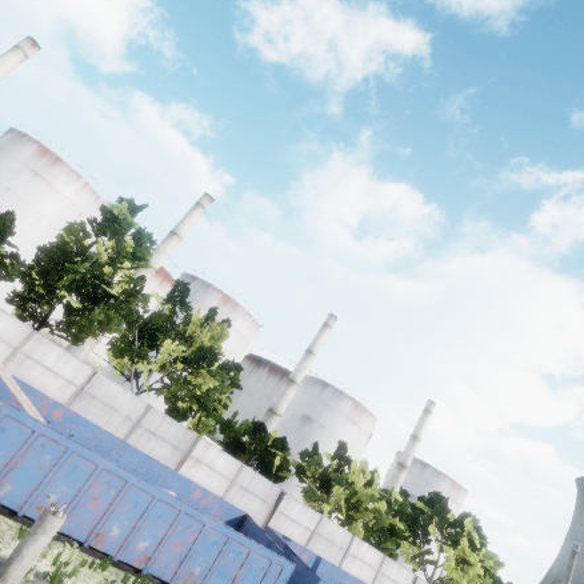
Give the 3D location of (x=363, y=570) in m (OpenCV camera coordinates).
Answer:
(4.20, 16.15, 25.74)

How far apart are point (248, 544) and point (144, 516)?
12.3 feet

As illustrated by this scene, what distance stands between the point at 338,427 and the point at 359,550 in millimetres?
35819

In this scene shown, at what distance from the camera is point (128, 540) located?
13.1 m

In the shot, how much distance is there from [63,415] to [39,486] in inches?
175

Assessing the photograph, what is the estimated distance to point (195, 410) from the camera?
94.9ft

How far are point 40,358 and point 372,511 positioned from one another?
874 inches

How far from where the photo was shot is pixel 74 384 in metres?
18.7

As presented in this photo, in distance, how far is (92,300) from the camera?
21163 millimetres

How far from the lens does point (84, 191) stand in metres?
46.9

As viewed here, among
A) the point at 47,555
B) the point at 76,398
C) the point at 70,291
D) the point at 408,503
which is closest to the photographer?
the point at 47,555

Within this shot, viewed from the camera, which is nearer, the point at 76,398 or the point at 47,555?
the point at 47,555

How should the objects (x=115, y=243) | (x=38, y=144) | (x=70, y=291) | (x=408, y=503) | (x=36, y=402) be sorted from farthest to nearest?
(x=38, y=144) → (x=408, y=503) → (x=115, y=243) → (x=70, y=291) → (x=36, y=402)

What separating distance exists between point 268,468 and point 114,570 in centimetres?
1464

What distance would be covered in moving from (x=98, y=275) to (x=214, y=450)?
1050 cm

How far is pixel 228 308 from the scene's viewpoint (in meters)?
53.3

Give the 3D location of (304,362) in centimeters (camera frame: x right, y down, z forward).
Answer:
(186, 970, 6051)

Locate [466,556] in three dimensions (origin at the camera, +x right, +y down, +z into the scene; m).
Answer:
(13.55, 20.45, 33.87)

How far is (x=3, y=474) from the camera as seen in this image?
11.6 m

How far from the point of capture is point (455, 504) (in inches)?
2811

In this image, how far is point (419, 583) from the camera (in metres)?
27.6

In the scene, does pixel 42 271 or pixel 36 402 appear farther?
pixel 42 271

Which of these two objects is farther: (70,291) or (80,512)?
(70,291)
